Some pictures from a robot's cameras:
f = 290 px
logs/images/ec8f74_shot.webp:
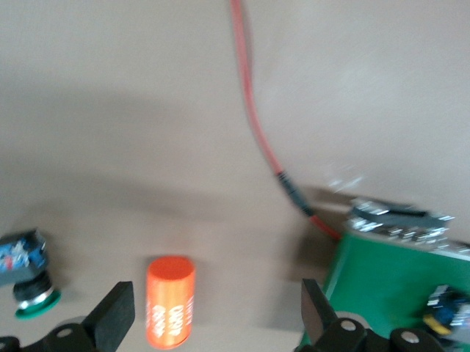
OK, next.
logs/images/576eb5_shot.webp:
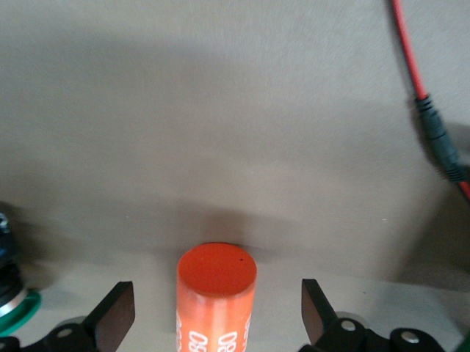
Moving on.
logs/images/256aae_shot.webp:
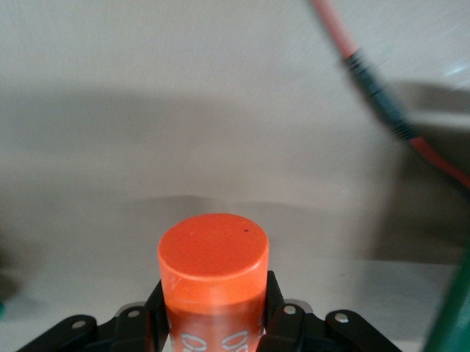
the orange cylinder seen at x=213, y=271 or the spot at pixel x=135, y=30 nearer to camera The orange cylinder seen at x=213, y=271 sits closer.
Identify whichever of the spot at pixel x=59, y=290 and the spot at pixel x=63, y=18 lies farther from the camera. The spot at pixel x=59, y=290 is farther.
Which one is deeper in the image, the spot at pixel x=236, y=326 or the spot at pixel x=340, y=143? The more distant is the spot at pixel x=340, y=143.
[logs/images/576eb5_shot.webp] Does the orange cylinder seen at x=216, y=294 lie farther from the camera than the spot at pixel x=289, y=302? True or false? False.
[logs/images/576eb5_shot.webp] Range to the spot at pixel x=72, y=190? It's 161 mm away.
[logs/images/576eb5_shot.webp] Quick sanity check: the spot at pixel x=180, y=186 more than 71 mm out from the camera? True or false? True.
